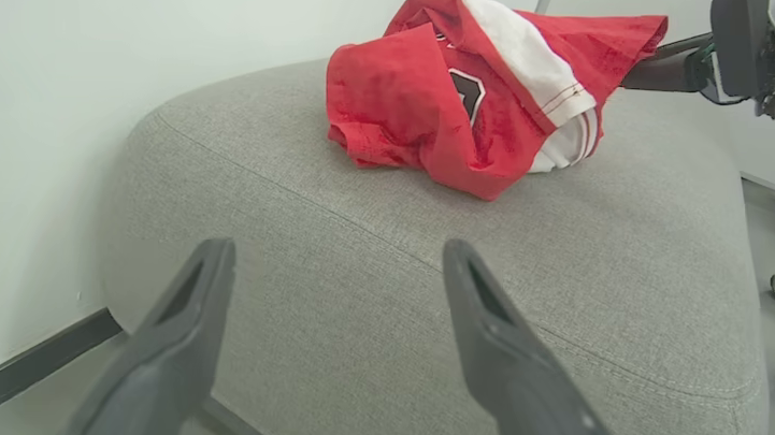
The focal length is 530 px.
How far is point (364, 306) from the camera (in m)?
0.357
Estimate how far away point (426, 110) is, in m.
0.359
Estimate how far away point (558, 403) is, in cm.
8.3
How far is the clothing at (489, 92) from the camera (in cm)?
37.7
